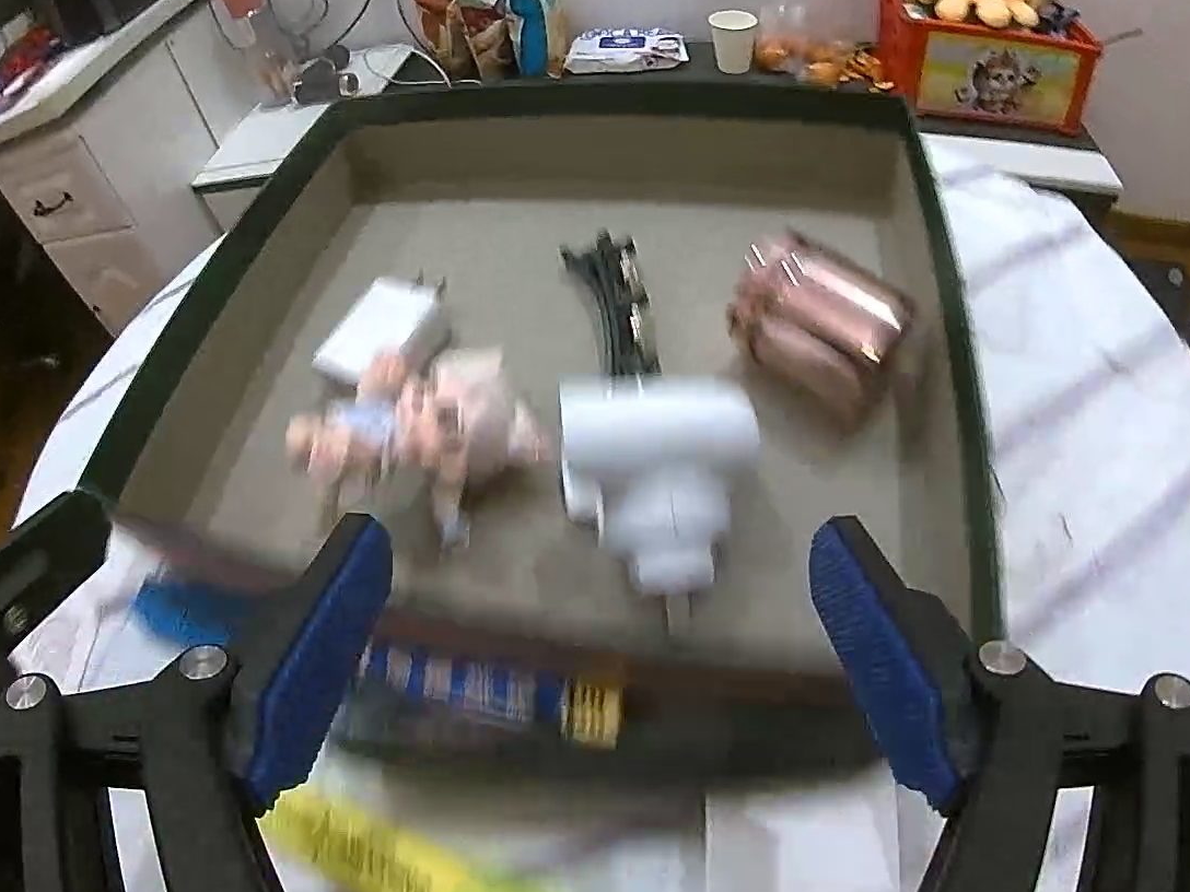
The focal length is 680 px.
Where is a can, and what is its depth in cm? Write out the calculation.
Location: (824, 326)
Edges: (741, 276), (891, 373)
Span in pixels = sqrt((891 - 741)^2 + (373 - 276)^2) = 179 px
Real span: about 5.9 cm
Distance from the camera = focal length * real span / span in pixels = 680 * 5.9 / 179 = 22.4 cm
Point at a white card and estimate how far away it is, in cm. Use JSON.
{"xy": [802, 861], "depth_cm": 12.5}
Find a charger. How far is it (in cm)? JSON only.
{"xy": [381, 326], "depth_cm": 25.3}
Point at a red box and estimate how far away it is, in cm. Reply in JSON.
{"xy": [993, 63], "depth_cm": 78.0}
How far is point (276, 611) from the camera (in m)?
0.083
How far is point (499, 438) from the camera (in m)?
0.209
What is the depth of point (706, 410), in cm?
17.8
